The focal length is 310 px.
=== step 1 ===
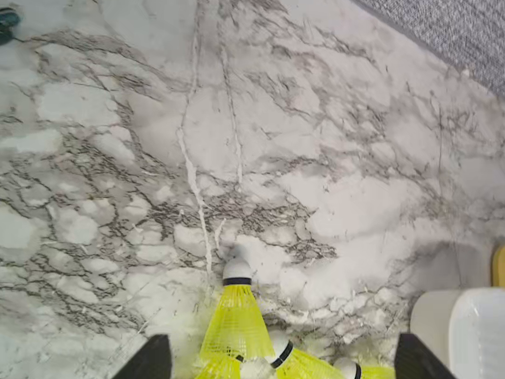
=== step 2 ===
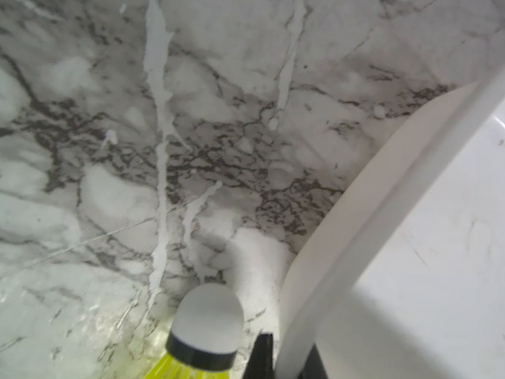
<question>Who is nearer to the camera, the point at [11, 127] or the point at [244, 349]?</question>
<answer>point at [11, 127]</answer>
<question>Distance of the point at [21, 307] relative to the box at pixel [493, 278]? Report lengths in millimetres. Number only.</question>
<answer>203</answer>
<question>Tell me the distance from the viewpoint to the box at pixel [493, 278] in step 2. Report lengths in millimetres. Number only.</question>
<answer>147</answer>
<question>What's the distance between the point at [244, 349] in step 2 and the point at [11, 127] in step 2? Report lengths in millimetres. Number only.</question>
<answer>117</answer>
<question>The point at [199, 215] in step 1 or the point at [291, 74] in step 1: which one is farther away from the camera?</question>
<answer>point at [291, 74] in step 1</answer>
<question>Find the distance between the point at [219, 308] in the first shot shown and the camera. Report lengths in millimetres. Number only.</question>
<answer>275</answer>
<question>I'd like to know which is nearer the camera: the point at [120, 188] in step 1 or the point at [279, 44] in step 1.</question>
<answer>point at [120, 188] in step 1</answer>
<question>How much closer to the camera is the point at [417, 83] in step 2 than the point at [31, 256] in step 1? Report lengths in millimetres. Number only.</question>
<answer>123</answer>
